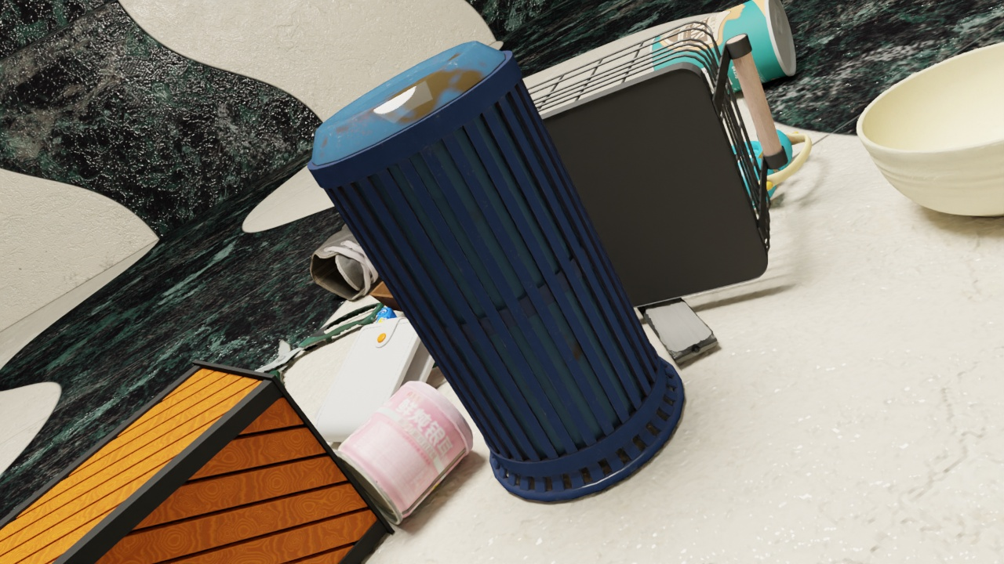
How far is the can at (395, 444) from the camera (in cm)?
49.7
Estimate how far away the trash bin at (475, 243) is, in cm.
43.6
